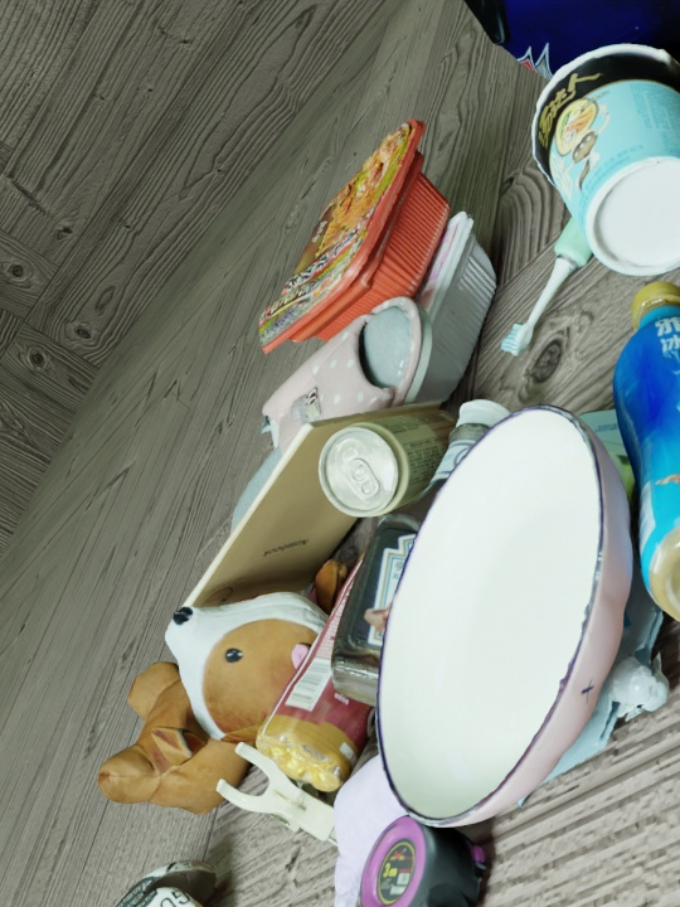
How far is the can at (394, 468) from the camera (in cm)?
74.1
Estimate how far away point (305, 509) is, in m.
0.812
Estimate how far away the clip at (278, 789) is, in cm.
68.2
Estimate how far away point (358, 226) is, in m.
0.909
